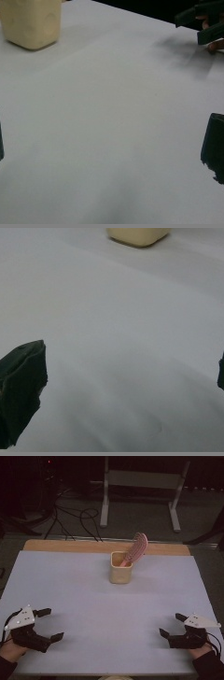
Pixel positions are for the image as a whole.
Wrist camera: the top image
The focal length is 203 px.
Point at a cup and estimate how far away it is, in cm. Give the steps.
Position in the image: (30, 22)
Opposite edges: (1, 25), (60, 25)
Apparent size = 60 - 1 = 59 px
Physical size ≈ 9.8 cm
Distance = focal length * physical size / apparent size = 203 * 9.8 / 59 = 33.7 cm
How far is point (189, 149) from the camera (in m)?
0.22
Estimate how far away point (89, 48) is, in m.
0.38
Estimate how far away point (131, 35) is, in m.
0.45
